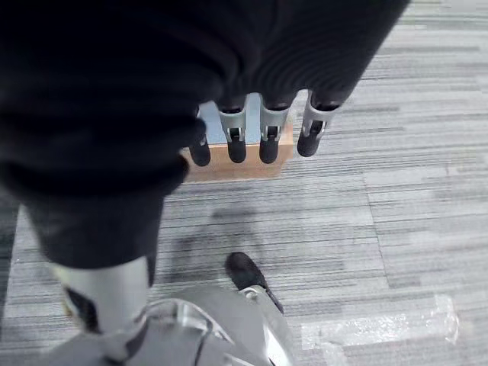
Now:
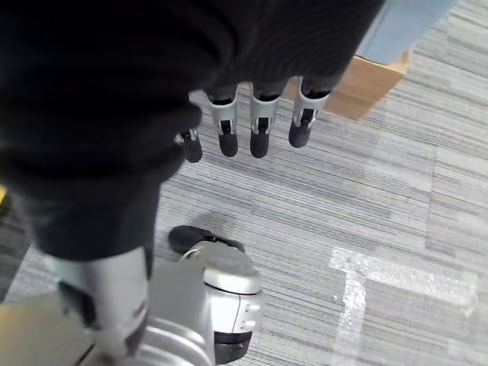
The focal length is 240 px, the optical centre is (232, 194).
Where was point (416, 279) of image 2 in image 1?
[392, 326]
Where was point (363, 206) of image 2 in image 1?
[313, 267]
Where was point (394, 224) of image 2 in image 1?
[351, 273]
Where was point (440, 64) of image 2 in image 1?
hidden
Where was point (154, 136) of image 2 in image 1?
on the gripper
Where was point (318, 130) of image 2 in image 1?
[242, 200]
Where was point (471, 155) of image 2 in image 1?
[400, 167]
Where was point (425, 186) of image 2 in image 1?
[367, 219]
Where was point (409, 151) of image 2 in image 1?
[338, 189]
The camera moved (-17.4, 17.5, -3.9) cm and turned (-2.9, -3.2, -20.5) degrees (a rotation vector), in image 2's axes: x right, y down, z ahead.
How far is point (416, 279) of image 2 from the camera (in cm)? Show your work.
Match in image 1: (392, 326)
Lens distortion: small
Corrected for the turn = (392, 326) rotated by (2.9, 3.2, 20.5) degrees = (351, 364)
Disparity in y = 364 − 279 = 85 px
Pixels from centre = 364 − 194 = 170 px
Depth = (focal length × move down − pixels from centre × move ahead) ÷ disparity = (240 × 17.5 − 170 × (-3.9)) ÷ 85 = (4200 − (-663)) ÷ 85 = 4863 ÷ 85 = 57.2 cm
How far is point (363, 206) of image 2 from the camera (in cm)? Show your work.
Match in image 1: (313, 267)
Lens distortion: small
Corrected for the turn = (313, 267) rotated by (2.9, 3.2, 20.5) degrees = (298, 281)
Disparity in y = 281 − 206 = 75 px
Pixels from centre = 281 − 194 = 87 px
Depth = (focal length × move down − pixels from centre × move ahead) ÷ disparity = (240 × 17.5 − 87 × (-3.9)) ÷ 75 = (4200 − (-339.3)) ÷ 75 = 4539.3 ÷ 75 = 60.5 cm
